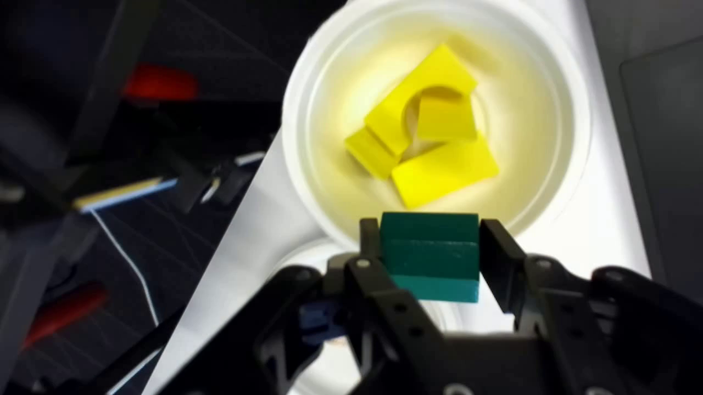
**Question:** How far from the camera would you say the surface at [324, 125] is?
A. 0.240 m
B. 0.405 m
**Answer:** A

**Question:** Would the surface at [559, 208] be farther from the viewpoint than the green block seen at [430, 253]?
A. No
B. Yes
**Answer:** B

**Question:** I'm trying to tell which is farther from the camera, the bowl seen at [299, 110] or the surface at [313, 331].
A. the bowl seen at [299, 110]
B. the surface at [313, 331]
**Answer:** A

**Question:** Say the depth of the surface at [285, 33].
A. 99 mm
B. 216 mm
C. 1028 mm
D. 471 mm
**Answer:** C

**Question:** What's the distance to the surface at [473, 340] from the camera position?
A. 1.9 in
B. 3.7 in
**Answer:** B

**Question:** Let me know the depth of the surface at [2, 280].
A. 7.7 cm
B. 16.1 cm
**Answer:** B

